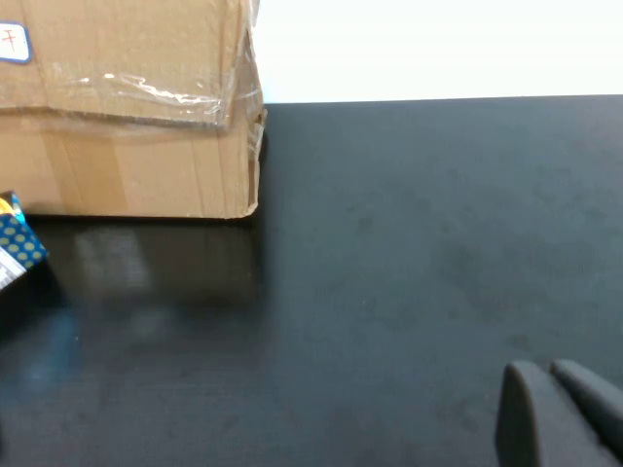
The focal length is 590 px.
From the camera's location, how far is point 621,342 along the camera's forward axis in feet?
1.259

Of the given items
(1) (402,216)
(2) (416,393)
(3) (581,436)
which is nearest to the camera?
(3) (581,436)

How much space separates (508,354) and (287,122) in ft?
1.053

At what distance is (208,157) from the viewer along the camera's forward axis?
0.438 metres

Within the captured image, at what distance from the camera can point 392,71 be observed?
0.626 metres

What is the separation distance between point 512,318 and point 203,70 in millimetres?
262

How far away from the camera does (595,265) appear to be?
0.444m

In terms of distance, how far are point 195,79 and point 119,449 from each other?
23.0 cm

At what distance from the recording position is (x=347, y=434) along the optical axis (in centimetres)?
33.2

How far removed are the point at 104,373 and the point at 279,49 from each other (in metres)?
0.382

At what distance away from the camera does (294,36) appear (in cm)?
59.9

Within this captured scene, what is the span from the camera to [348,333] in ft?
1.278

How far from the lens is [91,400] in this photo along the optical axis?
1.138 ft

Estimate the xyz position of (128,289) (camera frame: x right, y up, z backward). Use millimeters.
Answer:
(-127, -30, -415)

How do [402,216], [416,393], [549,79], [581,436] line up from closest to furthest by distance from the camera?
[581,436]
[416,393]
[402,216]
[549,79]

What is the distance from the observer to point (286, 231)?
0.465 m

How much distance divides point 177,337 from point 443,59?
0.414 m

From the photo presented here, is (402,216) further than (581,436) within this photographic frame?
Yes

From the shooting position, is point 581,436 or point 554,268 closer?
point 581,436

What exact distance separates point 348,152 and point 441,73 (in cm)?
16.2

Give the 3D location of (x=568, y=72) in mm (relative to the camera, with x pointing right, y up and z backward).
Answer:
(275, 185, -634)

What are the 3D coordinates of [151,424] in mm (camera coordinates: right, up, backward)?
(-89, -101, -336)
